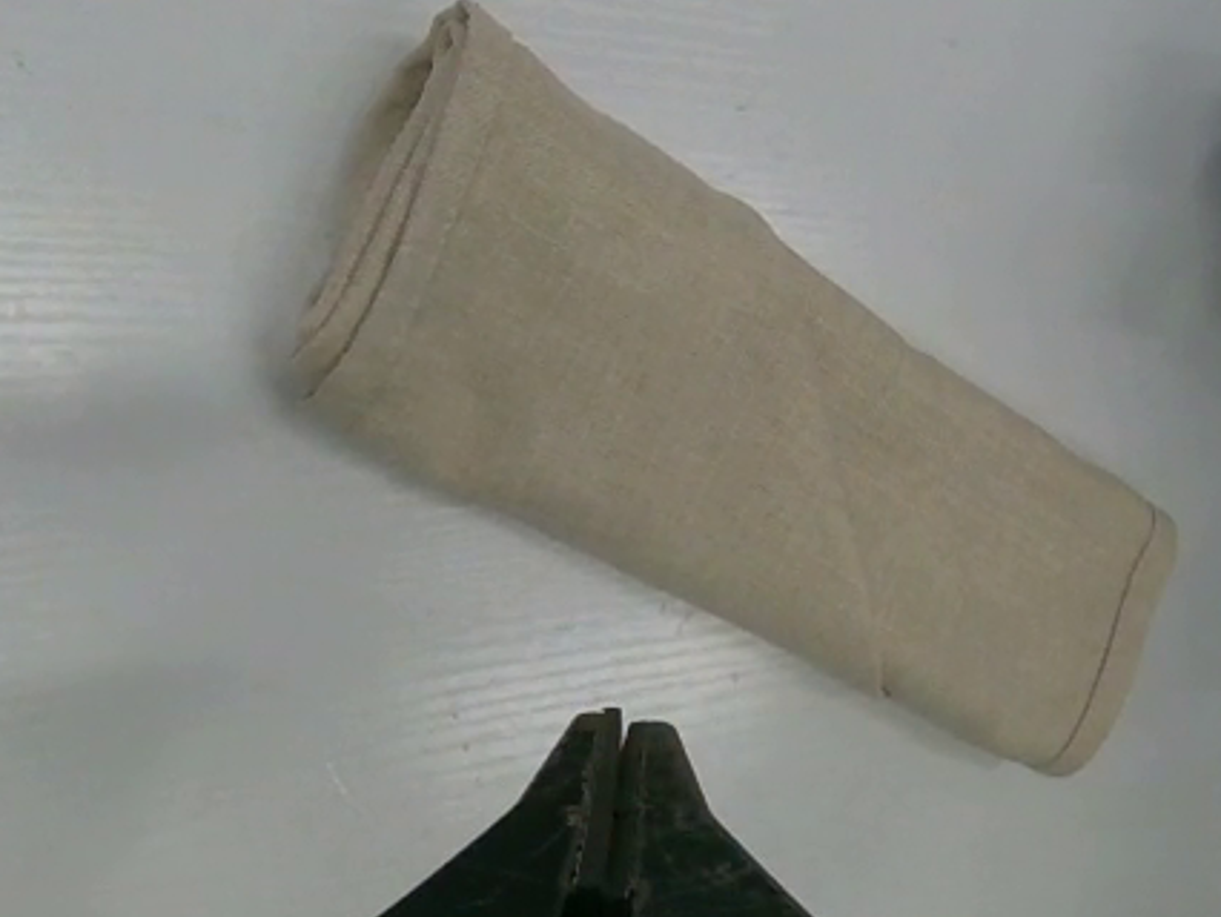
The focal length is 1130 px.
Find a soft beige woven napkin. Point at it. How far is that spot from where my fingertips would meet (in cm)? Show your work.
Where the fingertips would meet: at (626, 737), depth ≈ 14.9 cm
Soft beige woven napkin: at (563, 328), depth ≈ 25.8 cm
Ahead = object depth - fingertip depth = 25.8 - 14.9 = 10.9 cm
Right of the fingertips ≈ -1.9 cm
Down from the fingertips ≈ -8.2 cm
Straight-line distance = sqrt(ahead^2 + right^2 + down^2) = sqrt(10.9^2 + (-1.9)^2 + (-8.2)^2) = 13.8 cm
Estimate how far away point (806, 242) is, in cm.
29.1
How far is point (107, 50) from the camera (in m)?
0.217
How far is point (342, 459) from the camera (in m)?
0.250
